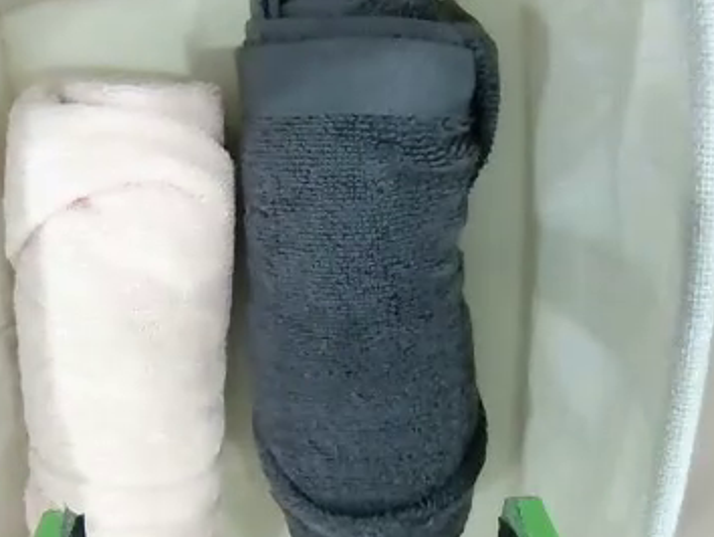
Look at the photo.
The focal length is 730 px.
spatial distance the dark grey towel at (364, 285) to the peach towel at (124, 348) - 8.0 cm
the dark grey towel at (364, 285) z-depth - 21.2 cm
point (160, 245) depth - 21.9 cm
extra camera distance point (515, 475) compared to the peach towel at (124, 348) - 8.2 cm
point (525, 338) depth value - 28.9 cm
